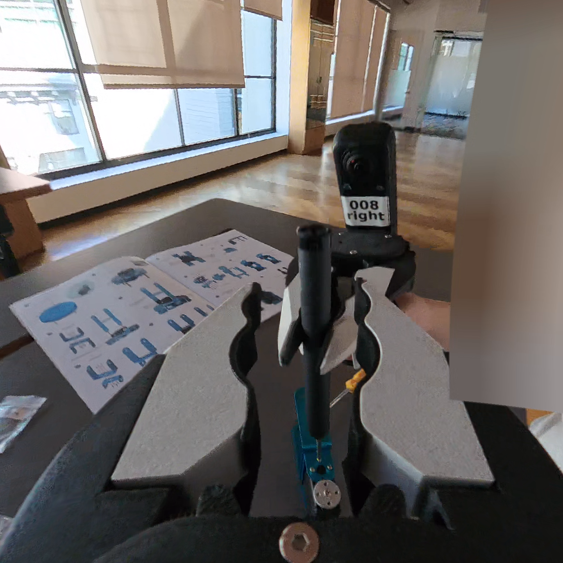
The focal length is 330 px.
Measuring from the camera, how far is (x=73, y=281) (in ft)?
1.822

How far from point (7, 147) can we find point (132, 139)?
1285 mm

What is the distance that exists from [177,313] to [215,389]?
1.372 ft

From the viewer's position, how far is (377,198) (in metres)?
0.265

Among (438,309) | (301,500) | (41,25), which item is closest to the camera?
(301,500)

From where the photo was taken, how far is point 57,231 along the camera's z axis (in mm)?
3199

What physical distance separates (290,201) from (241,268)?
3.714m

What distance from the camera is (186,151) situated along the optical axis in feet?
16.002

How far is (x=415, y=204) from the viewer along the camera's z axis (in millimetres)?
4110

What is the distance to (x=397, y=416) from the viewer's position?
0.070m

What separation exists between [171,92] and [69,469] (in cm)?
512.4

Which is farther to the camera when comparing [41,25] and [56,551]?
[41,25]

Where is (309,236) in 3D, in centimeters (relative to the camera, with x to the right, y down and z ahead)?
(1.4, -2.0, 15.4)

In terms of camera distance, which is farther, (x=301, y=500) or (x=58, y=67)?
(x=58, y=67)

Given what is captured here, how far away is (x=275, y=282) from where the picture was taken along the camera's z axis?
0.579 m

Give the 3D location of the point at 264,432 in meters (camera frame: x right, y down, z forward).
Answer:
(-0.015, 0.156, 0.329)

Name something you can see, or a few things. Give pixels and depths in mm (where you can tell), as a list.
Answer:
- open instruction booklet (120,316): 481 mm
- round silver hub (325,493): 229 mm
- dark screwdriver (314,329): 179 mm
- small blue bracket (310,452): 259 mm
- small clear bag (3,423)

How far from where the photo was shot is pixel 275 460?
0.303 metres
